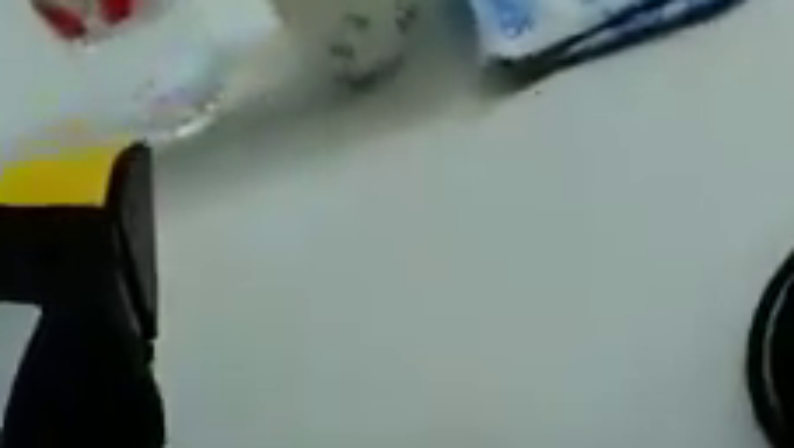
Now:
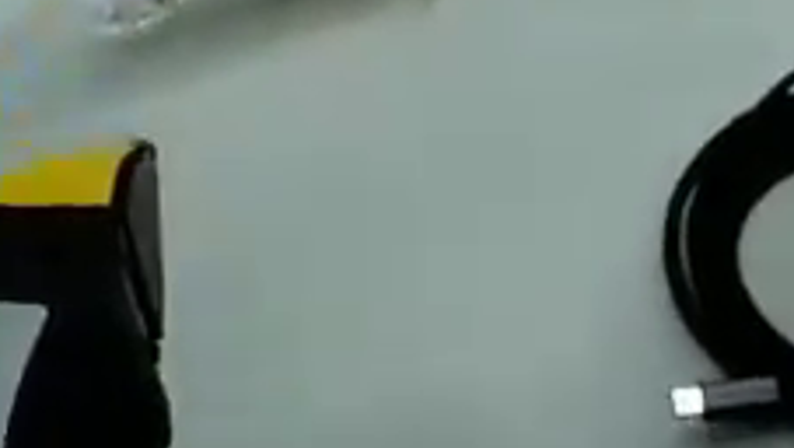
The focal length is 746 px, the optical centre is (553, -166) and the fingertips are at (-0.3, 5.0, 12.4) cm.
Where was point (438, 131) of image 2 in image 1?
[508, 251]
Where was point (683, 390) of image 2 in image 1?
out of view
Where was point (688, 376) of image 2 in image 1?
out of view
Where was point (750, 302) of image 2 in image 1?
out of view
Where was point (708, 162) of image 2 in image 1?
out of view
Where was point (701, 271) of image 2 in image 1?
[784, 385]
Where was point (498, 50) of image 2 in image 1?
[567, 162]
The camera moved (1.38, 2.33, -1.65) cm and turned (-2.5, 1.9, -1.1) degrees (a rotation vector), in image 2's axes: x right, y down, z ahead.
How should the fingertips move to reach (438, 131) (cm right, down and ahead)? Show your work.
Same point in image 1: (508, 251)
Lens distortion: too large to triangulate
Depth by eye ≈ 22.2 cm
Right of the camera ≈ -3.7 cm
Down from the camera ≈ 9.4 cm
From the fingertips = (right, down, depth) − fingertips = (-3.7, 9.4, 22.2) − (-0.3, 5.0, 12.4) = (-3.4, 4.4, 9.8) cm
Would closing now pinch that exact spot? no
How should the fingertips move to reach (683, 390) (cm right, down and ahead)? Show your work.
Same point in image 1: out of view, so can't triangulate
Depth by eye ≈ 13.5 cm
Right of the camera ≈ 3.0 cm
Down from the camera ≈ 12.8 cm
From the fingertips = (right, down, depth) − fingertips = (3.0, 12.8, 13.5) − (-0.3, 5.0, 12.4) = (3.3, 7.8, 1.1) cm
Would closing now pinch that exact spot? no
